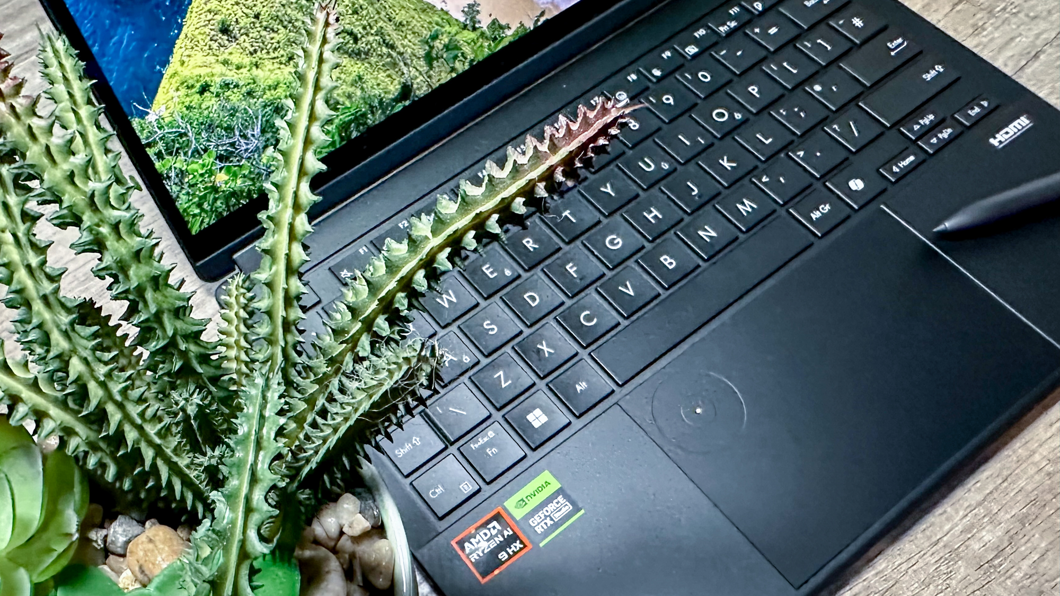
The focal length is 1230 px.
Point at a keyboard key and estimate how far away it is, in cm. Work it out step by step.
Position in the image: (700, 298)
Edges: (603, 368), (800, 226)
Apparent span = √((800 - 603)² + (368 - 226)²) = 243 px
Actual span ≈ 9.1 cm
Depth = focal length · actual span / apparent span = 1230 · 9.1 / 243 = 46.1 cm
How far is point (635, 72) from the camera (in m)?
0.51
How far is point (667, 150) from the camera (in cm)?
49.4
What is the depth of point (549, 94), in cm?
50.8
